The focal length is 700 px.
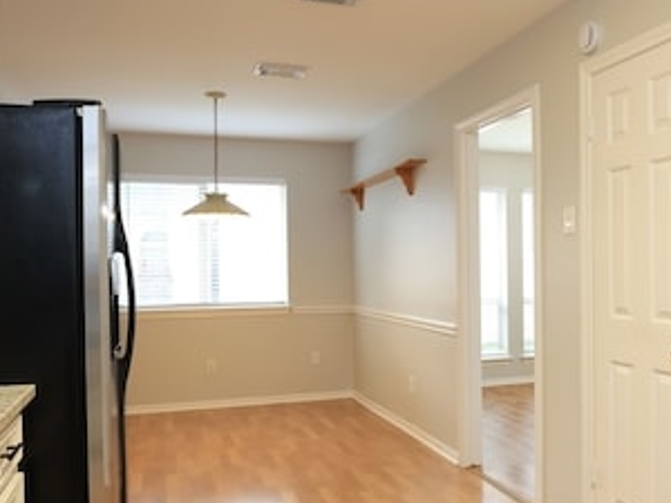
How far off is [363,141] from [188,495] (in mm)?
3671

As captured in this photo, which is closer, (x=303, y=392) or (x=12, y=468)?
(x=12, y=468)

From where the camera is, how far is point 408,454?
4.72 metres

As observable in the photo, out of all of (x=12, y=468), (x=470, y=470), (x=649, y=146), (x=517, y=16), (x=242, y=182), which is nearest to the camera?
(x=12, y=468)

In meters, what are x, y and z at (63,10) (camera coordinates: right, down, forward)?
(-1.26, -1.14, 3.51)

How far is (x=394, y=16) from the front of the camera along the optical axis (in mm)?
3504

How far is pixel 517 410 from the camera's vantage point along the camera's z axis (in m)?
6.04

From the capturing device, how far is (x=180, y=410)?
6456 millimetres

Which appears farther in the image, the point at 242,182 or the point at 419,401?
the point at 242,182

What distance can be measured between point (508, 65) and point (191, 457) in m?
3.30

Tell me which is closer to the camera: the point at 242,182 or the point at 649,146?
the point at 649,146

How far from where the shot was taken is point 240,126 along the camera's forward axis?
622 cm

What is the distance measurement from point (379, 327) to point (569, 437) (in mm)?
2954

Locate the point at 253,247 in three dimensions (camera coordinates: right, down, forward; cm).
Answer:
(-75, -4, 682)

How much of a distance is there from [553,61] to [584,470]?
6.40 ft

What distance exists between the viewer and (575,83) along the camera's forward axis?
3.16 m

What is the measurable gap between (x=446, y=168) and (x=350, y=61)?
3.18 feet

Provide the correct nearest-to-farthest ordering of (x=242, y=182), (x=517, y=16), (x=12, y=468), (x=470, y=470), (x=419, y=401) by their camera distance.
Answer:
1. (x=12, y=468)
2. (x=517, y=16)
3. (x=470, y=470)
4. (x=419, y=401)
5. (x=242, y=182)

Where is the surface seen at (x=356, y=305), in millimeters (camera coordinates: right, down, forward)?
(229, 526, 6796)

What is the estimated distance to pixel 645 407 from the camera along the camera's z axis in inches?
105

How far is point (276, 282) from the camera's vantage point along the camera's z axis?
22.5 feet

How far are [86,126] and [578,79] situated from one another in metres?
2.10

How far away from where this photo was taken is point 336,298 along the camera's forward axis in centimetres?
689
